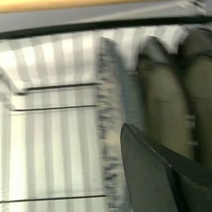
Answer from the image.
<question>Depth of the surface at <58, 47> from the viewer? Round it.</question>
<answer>Maybe 19 inches.</answer>
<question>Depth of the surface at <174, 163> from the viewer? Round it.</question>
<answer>Maybe 4 inches.</answer>
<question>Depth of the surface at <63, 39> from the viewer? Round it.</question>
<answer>Maybe 20 inches.</answer>
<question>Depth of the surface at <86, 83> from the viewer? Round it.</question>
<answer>Maybe 19 inches.</answer>
